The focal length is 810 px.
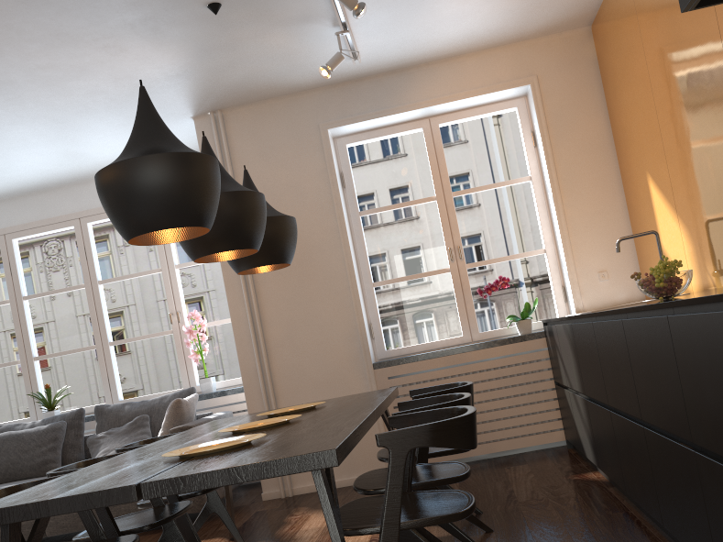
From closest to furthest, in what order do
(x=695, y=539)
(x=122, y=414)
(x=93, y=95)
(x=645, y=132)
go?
(x=695, y=539) < (x=645, y=132) < (x=93, y=95) < (x=122, y=414)

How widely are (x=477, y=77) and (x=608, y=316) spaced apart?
2.83 m

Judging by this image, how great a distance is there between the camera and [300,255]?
18.9ft

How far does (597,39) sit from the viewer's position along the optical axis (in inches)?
218

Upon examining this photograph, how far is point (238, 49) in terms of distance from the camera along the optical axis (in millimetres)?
4873

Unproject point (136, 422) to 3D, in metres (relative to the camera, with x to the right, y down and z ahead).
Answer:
(-1.68, 1.12, 5.96)

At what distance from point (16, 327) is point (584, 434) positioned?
16.0 feet

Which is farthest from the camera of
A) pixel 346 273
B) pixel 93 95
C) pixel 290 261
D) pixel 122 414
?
pixel 122 414

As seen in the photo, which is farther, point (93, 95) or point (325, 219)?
point (325, 219)

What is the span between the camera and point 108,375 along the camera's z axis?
6815mm

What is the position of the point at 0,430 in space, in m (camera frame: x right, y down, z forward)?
(-2.83, 1.25, 6.27)

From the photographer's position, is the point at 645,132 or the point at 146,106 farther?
the point at 645,132

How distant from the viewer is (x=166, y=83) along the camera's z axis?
5.18m

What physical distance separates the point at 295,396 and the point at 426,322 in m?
50.9

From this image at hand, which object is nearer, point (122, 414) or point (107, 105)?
point (107, 105)

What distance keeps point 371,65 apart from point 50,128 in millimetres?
2218

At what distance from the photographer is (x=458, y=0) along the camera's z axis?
479cm

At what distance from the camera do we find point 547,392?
5.49 metres

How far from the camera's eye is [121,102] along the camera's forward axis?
5343mm

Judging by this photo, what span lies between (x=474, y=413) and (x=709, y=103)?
212cm

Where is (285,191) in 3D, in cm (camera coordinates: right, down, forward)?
(-54, -56, 580)

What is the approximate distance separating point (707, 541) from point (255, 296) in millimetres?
3860

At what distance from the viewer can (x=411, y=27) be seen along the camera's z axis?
506cm
